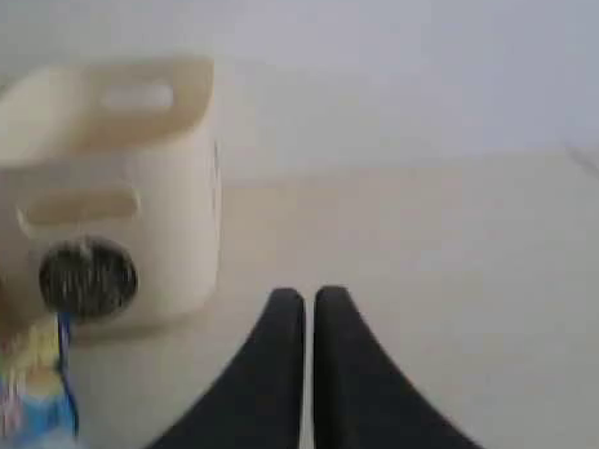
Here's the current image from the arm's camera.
The gap from the gripper tips to the circle bin at (100,190) is around 330 millimetres.
